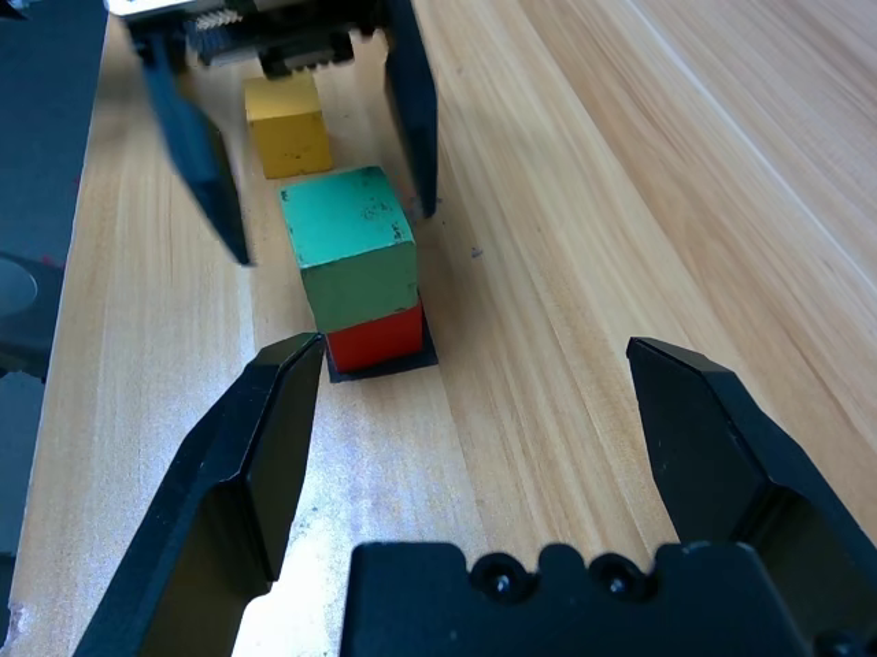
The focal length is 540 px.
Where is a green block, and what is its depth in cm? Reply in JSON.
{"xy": [351, 238], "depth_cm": 17.6}
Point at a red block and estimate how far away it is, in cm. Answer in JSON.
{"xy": [393, 336], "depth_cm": 22.3}
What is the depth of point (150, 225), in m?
0.269
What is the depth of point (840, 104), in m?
0.341
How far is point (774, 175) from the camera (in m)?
0.306
